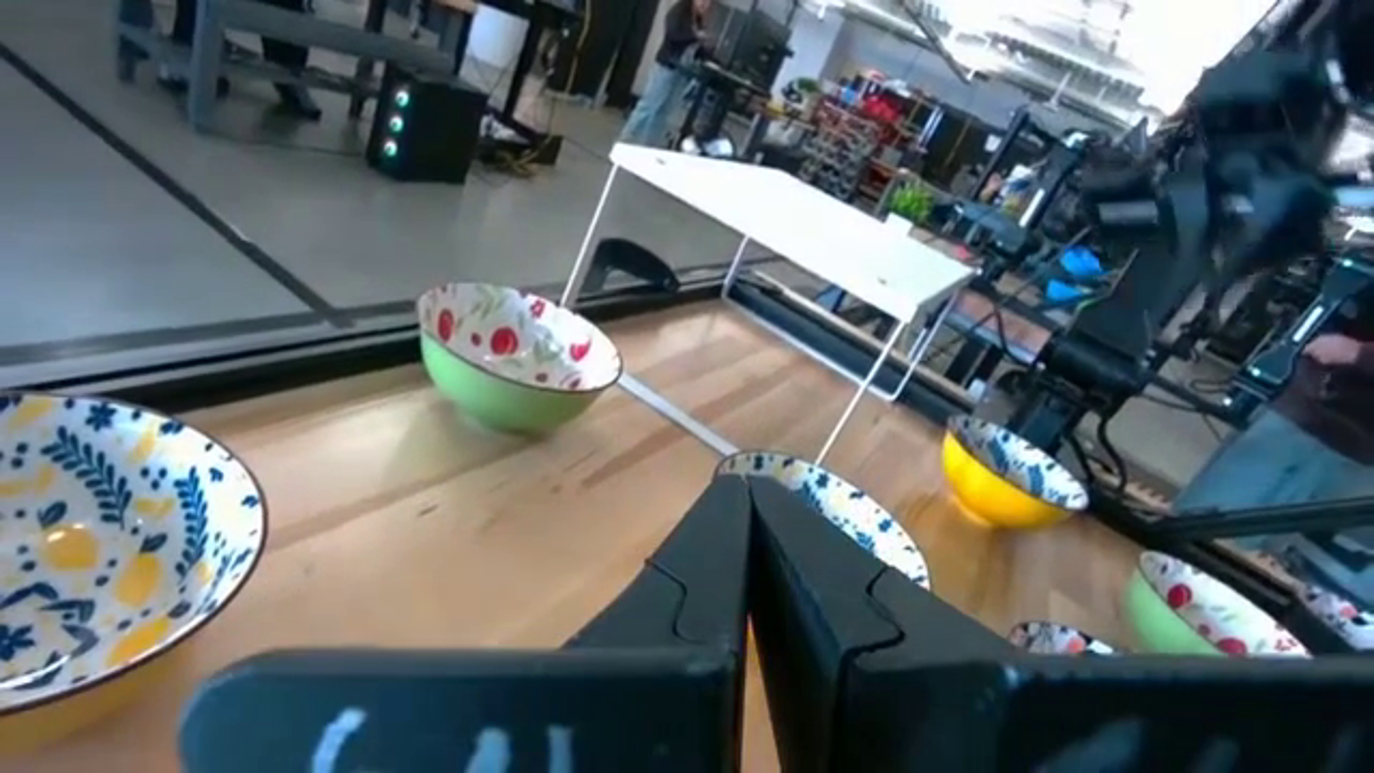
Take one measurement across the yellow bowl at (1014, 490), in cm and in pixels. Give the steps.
Actual size ≈ 10.1 cm
Opposite edges: (944, 452), (1068, 515)
Size in the image = √((1068 − 944)² + (515 − 452)²) = 139 px
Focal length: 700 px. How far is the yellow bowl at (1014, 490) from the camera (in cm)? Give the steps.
Depth = focal length × actual size ÷ size in the image = 700 × 10.1 ÷ 139 = 50.9 cm
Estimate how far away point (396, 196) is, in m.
3.14
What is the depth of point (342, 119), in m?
3.76
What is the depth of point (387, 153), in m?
3.25
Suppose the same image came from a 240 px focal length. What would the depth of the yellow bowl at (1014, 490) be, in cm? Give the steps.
Depth = focal length × actual size ÷ size in the image = 240 × 10.1 ÷ 139 = 17.4 cm
